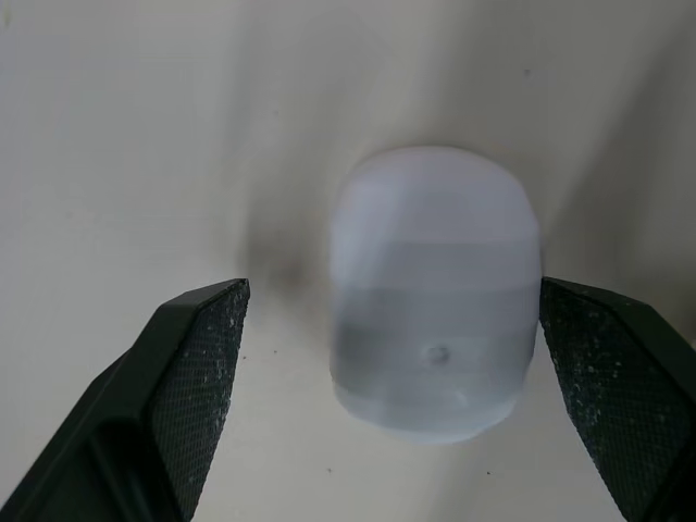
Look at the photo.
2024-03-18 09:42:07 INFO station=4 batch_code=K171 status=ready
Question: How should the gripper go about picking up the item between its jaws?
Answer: Close the jaws gently on its opposite sides, since it looks smooth and could slip or be squashed.

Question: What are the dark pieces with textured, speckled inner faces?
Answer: They are the two jaws of the gripper.

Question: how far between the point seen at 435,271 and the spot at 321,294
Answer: 1.4 in

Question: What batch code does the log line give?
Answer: The batch code is K171.

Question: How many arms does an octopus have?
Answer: Eight arms

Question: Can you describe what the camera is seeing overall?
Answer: A rounded, whitish object sits on a plain pale surface, with a dark gripper jaw on either side of it. The surface has soft shadows and a few small dark specks.

